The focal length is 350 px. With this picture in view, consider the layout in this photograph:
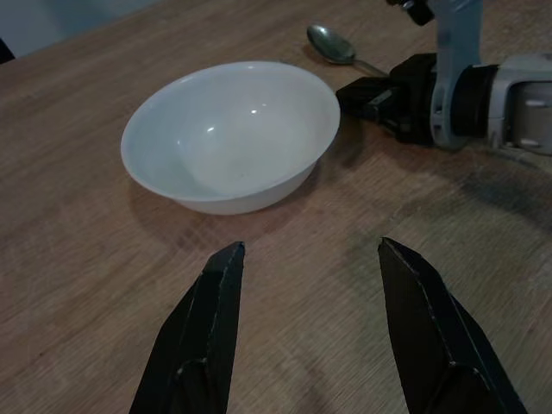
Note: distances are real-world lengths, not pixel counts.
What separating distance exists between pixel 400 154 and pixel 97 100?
1.069 feet

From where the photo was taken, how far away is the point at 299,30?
0.445 meters

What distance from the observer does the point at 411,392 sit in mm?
80

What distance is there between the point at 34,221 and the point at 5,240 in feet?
0.076

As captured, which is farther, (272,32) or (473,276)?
(272,32)

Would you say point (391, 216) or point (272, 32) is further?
point (272, 32)

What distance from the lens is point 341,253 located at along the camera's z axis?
23.1cm

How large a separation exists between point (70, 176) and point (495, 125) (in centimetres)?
33.6

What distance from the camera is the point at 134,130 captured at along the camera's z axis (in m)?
0.265

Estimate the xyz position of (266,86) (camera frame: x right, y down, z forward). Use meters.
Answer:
(-0.011, -0.100, 0.300)

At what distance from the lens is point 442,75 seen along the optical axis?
0.232 m

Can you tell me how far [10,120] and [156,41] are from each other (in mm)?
200

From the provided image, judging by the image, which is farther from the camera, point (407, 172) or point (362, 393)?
point (407, 172)

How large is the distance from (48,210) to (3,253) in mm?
43

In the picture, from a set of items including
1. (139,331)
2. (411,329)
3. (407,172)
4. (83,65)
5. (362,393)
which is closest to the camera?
(411,329)

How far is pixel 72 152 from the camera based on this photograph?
0.333m

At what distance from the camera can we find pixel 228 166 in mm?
286

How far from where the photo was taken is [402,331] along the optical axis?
87mm

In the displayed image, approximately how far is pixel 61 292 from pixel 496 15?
1.711 ft

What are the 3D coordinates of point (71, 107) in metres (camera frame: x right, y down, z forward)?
(-0.231, -0.107, 0.387)

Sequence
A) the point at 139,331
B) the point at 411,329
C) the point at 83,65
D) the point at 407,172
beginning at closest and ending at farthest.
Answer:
the point at 411,329 < the point at 139,331 < the point at 407,172 < the point at 83,65

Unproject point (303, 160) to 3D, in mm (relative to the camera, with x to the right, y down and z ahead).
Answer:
(18, -33, 273)

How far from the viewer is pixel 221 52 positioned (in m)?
0.430
